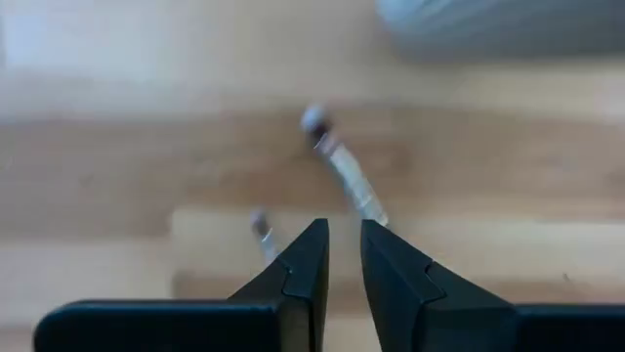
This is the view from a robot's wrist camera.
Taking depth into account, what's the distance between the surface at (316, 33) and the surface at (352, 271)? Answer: The distance of the surface at (316, 33) from the surface at (352, 271) is about 0.090 metres.
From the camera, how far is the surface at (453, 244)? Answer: The distance from the camera to the surface at (453, 244) is 0.132 metres.
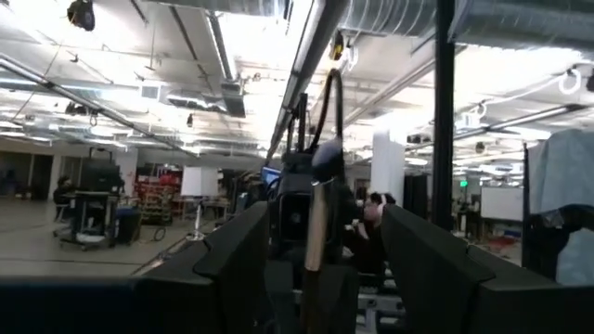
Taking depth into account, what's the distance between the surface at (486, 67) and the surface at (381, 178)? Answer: The distance of the surface at (486, 67) from the surface at (381, 178) is about 2.091 metres.
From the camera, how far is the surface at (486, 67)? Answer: The distance from the camera to the surface at (486, 67) is 3.459 metres.
